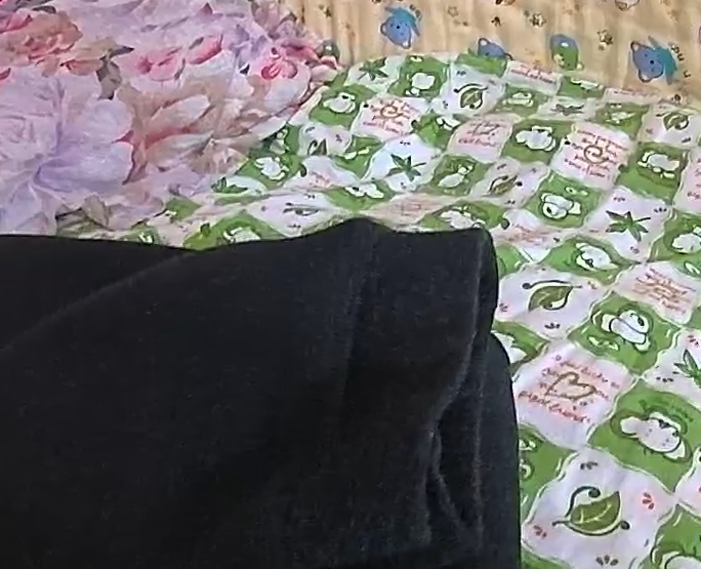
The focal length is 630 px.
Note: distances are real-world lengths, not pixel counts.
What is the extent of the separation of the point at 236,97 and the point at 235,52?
39 millimetres

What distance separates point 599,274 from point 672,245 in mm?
58

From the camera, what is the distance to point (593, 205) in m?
0.35

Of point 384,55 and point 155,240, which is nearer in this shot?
point 155,240

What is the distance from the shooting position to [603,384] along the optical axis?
0.24 metres

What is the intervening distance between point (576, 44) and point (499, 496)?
0.39 m

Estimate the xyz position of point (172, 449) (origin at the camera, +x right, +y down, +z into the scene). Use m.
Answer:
(-0.043, 0.039, 0.144)

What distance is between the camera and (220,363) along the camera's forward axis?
0.15m

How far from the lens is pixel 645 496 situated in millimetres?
193

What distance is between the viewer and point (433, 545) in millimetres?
120

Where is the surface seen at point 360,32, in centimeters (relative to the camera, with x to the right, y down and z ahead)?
(1.5, -21.6, 50.9)

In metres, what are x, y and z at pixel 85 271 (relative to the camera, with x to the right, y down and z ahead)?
(-0.088, -0.007, 0.199)

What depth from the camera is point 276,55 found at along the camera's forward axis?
48.2 cm

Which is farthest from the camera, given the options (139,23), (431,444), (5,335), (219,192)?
(139,23)

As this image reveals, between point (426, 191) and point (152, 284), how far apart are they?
0.26 metres

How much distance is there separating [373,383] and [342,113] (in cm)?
35.5

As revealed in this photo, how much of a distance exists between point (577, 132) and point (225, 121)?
0.819 feet

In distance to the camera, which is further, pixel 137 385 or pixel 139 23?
pixel 139 23

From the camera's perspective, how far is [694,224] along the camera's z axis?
1.047 ft

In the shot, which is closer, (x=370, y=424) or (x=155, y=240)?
(x=370, y=424)

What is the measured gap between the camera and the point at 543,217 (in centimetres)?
34.6

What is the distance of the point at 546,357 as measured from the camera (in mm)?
253

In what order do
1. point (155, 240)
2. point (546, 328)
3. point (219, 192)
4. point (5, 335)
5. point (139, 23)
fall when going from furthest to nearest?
point (139, 23), point (219, 192), point (155, 240), point (546, 328), point (5, 335)
